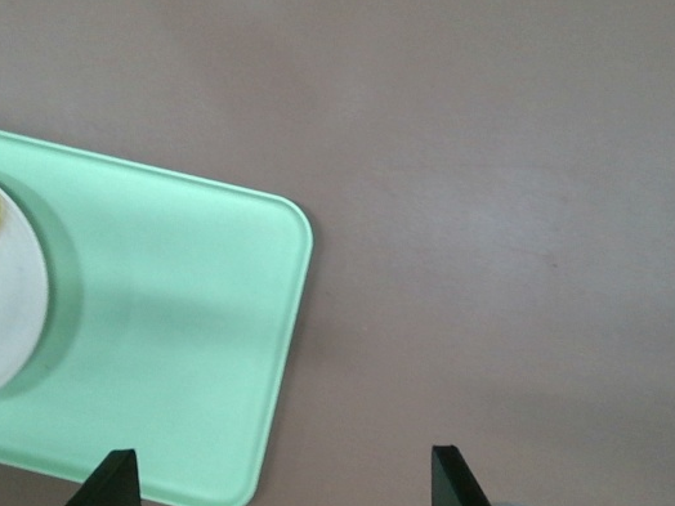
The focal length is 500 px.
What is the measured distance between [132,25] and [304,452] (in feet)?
1.202

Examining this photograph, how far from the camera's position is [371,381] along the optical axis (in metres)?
0.400

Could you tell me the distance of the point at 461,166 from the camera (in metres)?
0.391

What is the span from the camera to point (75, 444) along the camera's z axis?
39.5cm

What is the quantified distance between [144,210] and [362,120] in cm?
18.4

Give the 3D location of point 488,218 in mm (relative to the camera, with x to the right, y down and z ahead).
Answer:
(117, -27, 393)

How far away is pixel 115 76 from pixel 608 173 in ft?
1.279

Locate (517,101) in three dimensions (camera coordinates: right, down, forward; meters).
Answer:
(0.137, -0.115, 0.389)

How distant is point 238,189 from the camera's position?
15.19 inches

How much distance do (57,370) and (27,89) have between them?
226mm

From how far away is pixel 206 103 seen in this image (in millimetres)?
389

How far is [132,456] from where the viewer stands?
14.2cm

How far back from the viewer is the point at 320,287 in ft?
1.299

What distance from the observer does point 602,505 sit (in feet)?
1.327

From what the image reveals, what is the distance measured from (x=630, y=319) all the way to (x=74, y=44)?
0.488 metres

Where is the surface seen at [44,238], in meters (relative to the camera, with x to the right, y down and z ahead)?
(-0.235, -0.011, 0.389)

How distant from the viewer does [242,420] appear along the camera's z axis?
0.395m

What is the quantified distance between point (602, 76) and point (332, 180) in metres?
0.218
